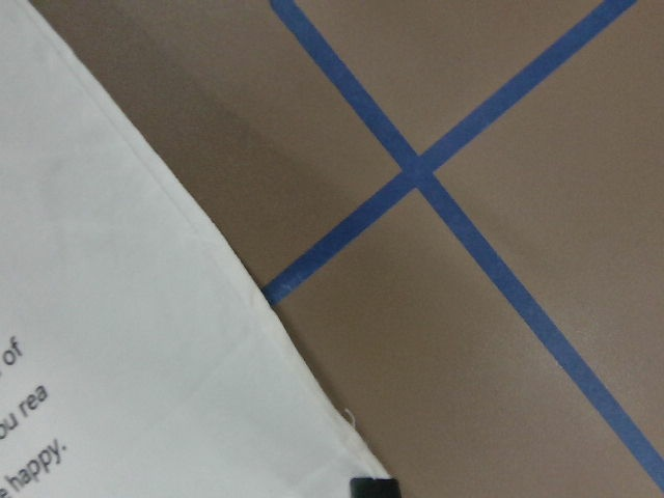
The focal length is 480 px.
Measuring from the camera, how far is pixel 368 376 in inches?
8.94

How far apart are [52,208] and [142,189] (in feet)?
0.14

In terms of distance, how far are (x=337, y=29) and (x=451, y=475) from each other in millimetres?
217

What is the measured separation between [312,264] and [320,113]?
0.07 meters

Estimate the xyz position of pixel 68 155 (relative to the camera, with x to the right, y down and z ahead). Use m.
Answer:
(-0.122, -0.043, 0.220)

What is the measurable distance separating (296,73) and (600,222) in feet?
0.52

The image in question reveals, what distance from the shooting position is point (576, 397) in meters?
0.23

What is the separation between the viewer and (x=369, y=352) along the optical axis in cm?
22.7

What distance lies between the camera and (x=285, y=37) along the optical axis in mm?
223

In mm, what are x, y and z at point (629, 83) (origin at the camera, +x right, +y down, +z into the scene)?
(137, -76, 221)

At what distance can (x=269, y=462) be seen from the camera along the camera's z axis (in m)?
0.20

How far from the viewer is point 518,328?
8.88 inches

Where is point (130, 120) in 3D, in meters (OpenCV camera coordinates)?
(-0.095, -0.059, 0.224)

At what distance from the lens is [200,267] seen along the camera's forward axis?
21.0 cm

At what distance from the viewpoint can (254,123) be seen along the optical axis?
22.4 centimetres

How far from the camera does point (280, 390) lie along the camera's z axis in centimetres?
20.4

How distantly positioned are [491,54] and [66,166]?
7.97 inches

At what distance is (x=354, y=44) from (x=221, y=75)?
0.06 m
